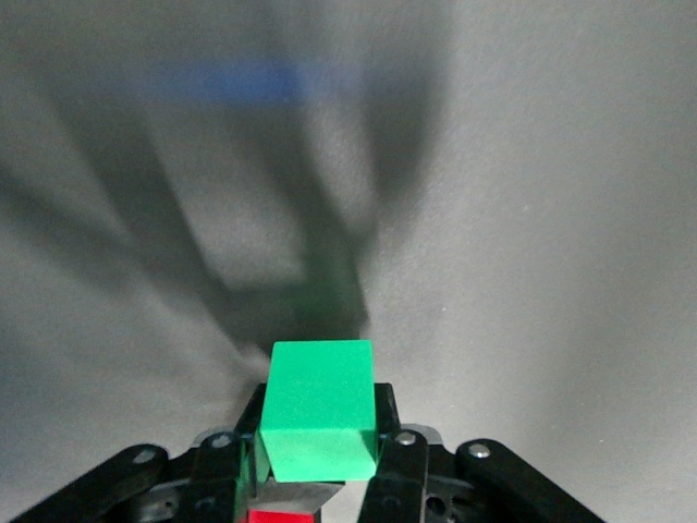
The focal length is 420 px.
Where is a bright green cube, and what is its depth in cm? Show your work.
Pixel: (318, 414)
Edges: (316, 341), (319, 480)
Span in the image = √((319 - 316)² + (480 - 341)²) = 139 px
Physical span ≈ 4.6 cm
Distance from the camera = focal length · physical span / span in the image = 420 · 4.6 / 139 = 13.9 cm
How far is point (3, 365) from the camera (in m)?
0.158
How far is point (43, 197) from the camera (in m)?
0.114
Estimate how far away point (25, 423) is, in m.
0.185
